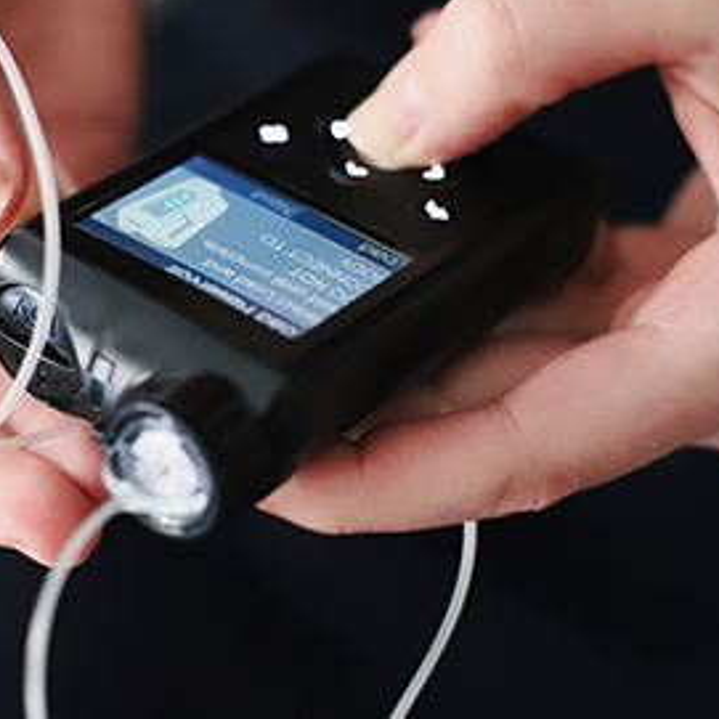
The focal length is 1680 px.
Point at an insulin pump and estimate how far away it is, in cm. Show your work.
Location: (271, 290)
Opposite edges: (33, 386), (585, 173)
Apparent span = √((585 − 33)² + (386 − 173)²) = 592 px
True span ≈ 7.9 cm
Depth = focal length × true span ÷ apparent span = 1680 × 7.9 ÷ 592 = 22.4 cm
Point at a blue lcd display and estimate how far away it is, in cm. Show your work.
Location: (245, 245)
Opposite edges: (102, 208), (386, 279)
Apparent span = √((386 − 102)² + (279 − 208)²) = 293 px
True span ≈ 4.1 cm
Depth = focal length × true span ÷ apparent span = 1680 × 4.1 ÷ 293 = 23.5 cm
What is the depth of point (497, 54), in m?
0.235
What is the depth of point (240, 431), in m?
0.198
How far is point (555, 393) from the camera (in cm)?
22.8
